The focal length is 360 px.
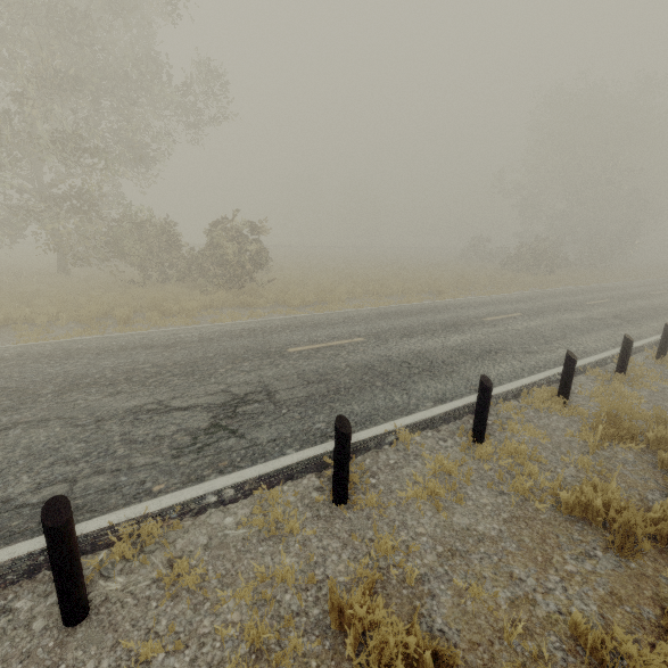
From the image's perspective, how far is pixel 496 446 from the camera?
556 centimetres

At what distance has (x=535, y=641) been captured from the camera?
2.94m

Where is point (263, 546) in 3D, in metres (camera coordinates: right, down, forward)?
(-0.71, 2.13, 3.68)

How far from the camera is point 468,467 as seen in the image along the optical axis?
15.9 ft

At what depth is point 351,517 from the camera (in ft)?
13.4

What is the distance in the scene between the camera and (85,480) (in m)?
4.19

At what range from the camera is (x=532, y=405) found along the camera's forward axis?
6.94 m

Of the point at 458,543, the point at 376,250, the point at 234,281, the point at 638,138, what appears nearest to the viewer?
the point at 458,543

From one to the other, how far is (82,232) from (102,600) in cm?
1656

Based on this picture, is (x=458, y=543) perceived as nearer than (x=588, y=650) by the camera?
No

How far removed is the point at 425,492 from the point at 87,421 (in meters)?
4.80

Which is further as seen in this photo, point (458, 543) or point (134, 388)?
point (134, 388)

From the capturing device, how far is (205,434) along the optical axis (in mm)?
5181

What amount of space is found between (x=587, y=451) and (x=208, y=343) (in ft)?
25.8

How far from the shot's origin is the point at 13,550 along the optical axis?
3342 mm

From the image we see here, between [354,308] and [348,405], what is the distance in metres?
8.89

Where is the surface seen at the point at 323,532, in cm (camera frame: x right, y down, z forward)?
(-11, 209, 389)

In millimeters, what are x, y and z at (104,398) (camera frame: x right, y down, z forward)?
(-3760, 1055, 5954)

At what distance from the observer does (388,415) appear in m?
5.99

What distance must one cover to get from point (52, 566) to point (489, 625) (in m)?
3.45

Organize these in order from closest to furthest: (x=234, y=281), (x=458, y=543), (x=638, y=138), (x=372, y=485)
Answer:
(x=458, y=543)
(x=372, y=485)
(x=234, y=281)
(x=638, y=138)

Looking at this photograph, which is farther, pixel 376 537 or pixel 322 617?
pixel 376 537
